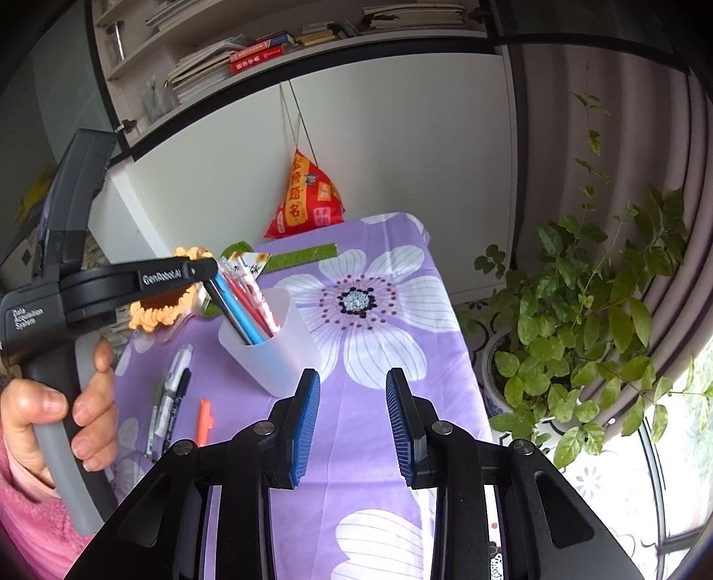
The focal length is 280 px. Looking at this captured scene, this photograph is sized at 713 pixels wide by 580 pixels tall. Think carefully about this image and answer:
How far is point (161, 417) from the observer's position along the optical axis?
26.3 centimetres

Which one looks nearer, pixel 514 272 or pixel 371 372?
pixel 371 372

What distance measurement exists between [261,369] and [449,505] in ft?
0.685

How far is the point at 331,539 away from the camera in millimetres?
160

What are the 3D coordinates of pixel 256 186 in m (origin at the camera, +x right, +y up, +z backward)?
(-0.251, 0.302, -0.625)

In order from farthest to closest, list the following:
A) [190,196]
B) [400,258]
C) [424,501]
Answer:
[190,196], [400,258], [424,501]

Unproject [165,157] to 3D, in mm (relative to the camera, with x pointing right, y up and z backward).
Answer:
(-500, 392, -523)

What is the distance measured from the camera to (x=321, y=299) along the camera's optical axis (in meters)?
0.364

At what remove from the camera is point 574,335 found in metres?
0.366

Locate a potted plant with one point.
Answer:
(592,321)

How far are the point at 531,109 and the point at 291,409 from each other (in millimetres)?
838

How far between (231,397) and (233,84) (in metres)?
0.658

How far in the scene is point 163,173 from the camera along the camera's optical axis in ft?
1.814

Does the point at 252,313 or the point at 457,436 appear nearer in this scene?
the point at 457,436

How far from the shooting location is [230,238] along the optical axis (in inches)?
28.51

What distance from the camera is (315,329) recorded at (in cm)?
33.0

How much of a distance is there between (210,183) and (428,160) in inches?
22.23

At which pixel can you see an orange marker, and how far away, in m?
(203,419), 0.257 m

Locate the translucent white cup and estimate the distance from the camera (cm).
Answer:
(285, 348), 22.0 cm

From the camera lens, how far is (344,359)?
0.288 m
